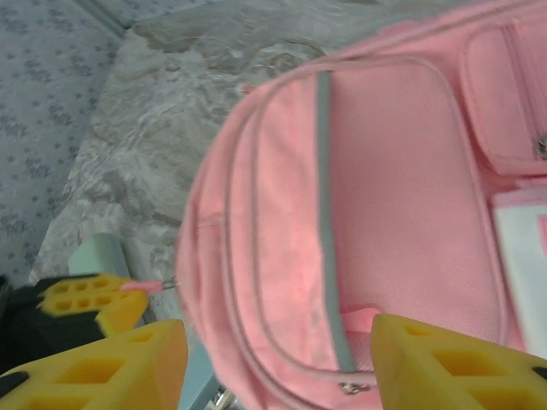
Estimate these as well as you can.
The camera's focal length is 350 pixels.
[request] Say how far the point at (200, 193) is from the point at (76, 119). (in cm)
[reply] About 57 cm.
[request] What's the z-distance of the point at (56, 197) from the camera (cm)?
[reply] About 71 cm.
[request] Compute the depth of the point at (333, 308) in camera coordinates. (in cm)
[reply] About 21 cm.
[request] Which is closer: the point at (200, 193), the point at (76, 119)?
[reply] The point at (200, 193).
[request] Looking at this photo, is the point at (194, 85) farther from the camera than the point at (439, 27)? Answer yes or no.
[reply] Yes.
[request] What's the range from the camera to the point at (391, 360) (cm)?
[reply] About 8 cm.
[request] If I drew a straight line from the point at (194, 85) to the point at (333, 308), how long would it be (cm)?
[reply] About 46 cm.
[request] How far is the point at (56, 197) from the point at (439, 27) (cm)?
[reply] About 74 cm.
